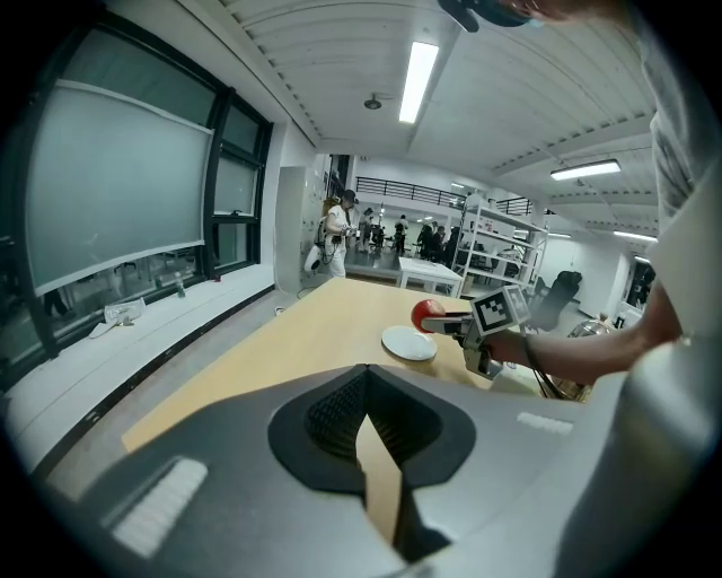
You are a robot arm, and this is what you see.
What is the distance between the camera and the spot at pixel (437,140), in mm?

2217

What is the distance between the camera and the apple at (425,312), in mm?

361

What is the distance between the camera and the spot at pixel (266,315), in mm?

1836

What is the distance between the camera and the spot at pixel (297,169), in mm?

1917

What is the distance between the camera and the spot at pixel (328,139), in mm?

2670

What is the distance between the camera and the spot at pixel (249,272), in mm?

2012

